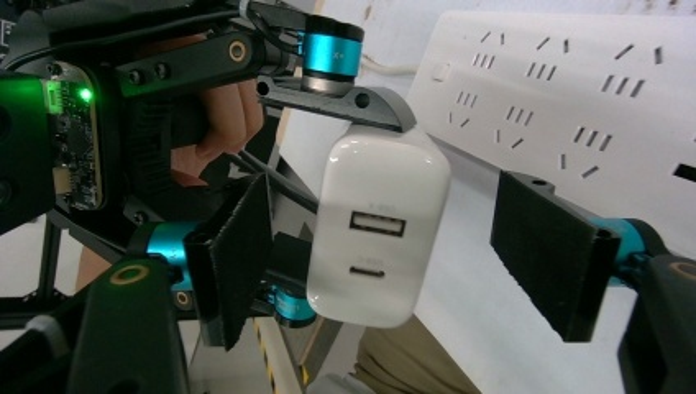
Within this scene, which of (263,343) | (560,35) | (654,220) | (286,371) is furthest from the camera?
(263,343)

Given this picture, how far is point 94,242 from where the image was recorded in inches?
4.33

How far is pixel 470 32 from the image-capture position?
23.7 centimetres

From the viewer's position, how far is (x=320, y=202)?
7.1 centimetres

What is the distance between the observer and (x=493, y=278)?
229mm

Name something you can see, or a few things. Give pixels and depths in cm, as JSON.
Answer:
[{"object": "white USB charger", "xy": [381, 229], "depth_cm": 7.0}, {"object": "white power strip", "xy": [558, 91], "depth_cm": 18.2}]

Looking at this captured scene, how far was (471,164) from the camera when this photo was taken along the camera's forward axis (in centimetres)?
25.6

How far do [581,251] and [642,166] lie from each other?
101 millimetres

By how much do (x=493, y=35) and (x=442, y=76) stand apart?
0.138 feet

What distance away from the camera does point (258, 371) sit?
1985 millimetres

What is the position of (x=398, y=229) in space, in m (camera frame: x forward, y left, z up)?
(0.069, -0.010, -0.006)

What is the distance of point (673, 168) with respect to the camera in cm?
14.0

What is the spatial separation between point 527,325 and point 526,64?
0.15m

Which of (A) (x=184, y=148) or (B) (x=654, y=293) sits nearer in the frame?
(B) (x=654, y=293)

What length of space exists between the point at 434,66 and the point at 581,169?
133 mm

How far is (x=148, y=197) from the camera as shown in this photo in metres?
0.11

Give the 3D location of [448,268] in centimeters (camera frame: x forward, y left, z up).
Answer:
(26.0, -7.4, -5.2)

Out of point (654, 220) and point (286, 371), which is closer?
point (654, 220)
